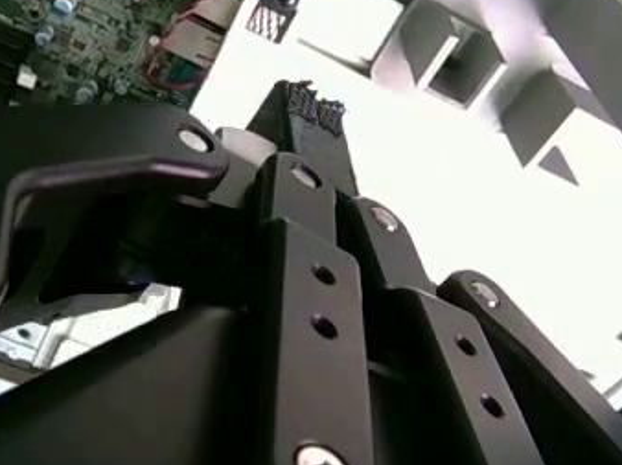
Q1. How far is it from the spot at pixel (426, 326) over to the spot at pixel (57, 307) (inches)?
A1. They're about 2.1 inches apart.

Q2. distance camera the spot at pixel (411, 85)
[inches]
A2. It's 14.8 inches away.

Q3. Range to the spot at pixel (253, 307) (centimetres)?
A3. Roughly 9.7 centimetres.

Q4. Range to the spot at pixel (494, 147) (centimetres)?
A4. Its depth is about 40.2 centimetres.

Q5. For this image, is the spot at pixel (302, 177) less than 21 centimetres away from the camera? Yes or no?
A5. yes

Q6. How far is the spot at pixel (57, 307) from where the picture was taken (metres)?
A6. About 0.103 metres.

